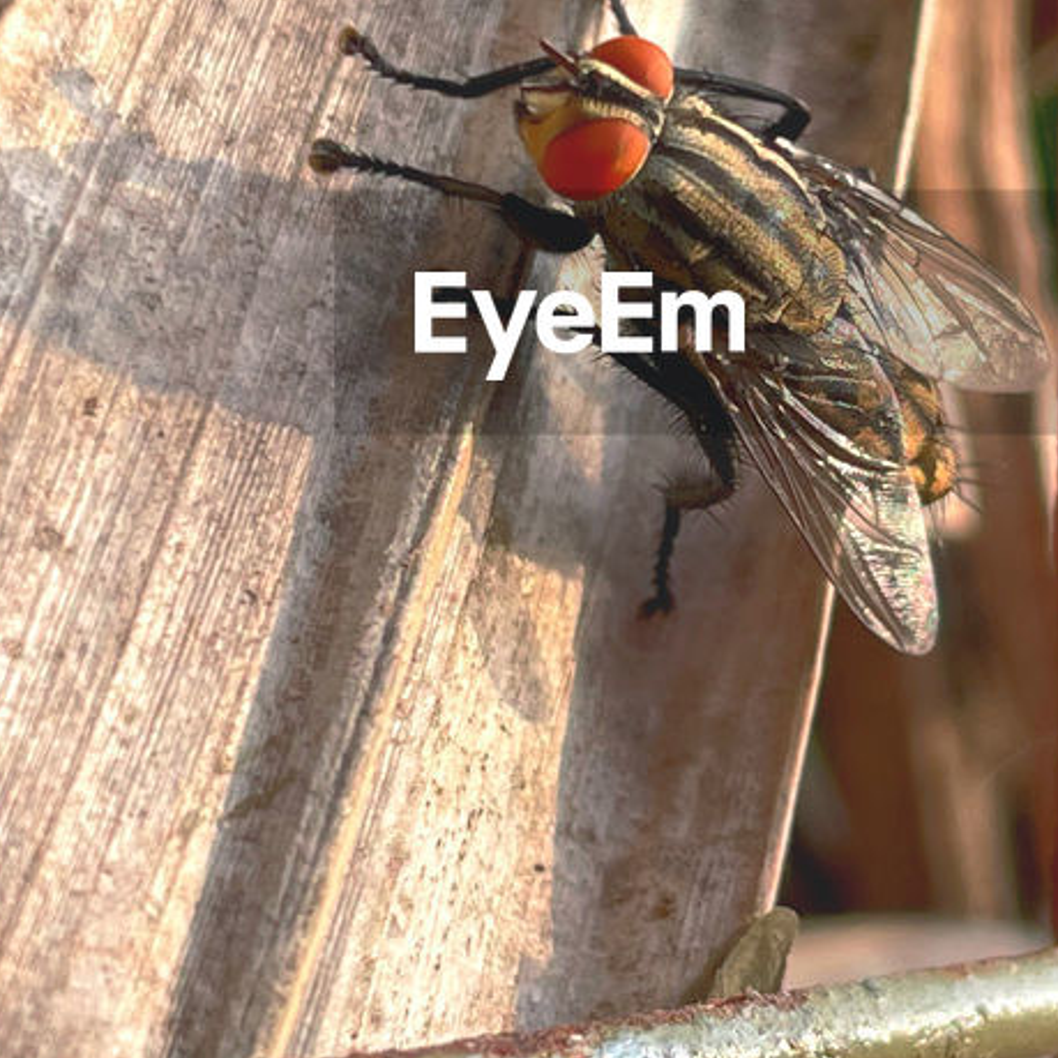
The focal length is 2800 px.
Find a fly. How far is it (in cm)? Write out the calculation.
Location: (794, 282)
Edges: (351, 28), (946, 489)
Size in the image = sqrt((946 - 351)**2 + (489 - 28)**2) = 753 px
True size ~ 1.6 cm
Depth = focal length * true size / size in the image = 2800 * 1.6 / 753 = 5.9 cm
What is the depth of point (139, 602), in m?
0.05
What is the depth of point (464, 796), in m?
0.05
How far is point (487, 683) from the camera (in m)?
0.05
